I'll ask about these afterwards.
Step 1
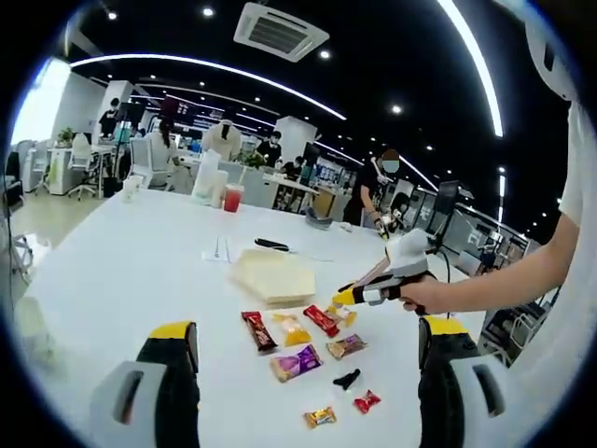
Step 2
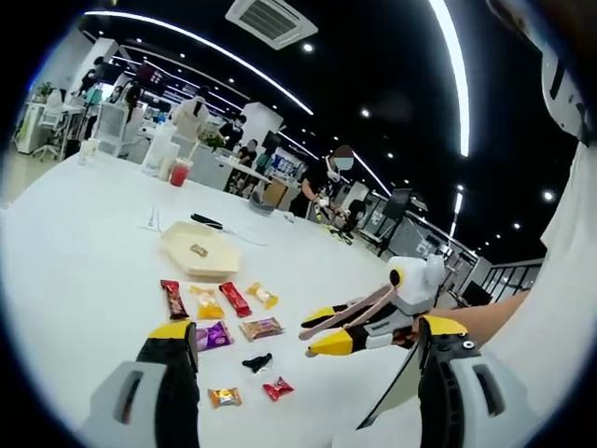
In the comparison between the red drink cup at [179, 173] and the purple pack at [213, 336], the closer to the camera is the purple pack.
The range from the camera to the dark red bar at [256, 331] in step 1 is 29.3 centimetres.
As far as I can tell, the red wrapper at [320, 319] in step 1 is 38.0 centimetres from the camera.
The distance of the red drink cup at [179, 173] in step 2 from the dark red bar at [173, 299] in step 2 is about 68.7 centimetres.
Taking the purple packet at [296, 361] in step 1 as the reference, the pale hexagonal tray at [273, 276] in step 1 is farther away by 23.8 centimetres.
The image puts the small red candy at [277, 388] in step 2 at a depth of 21.8 centimetres.
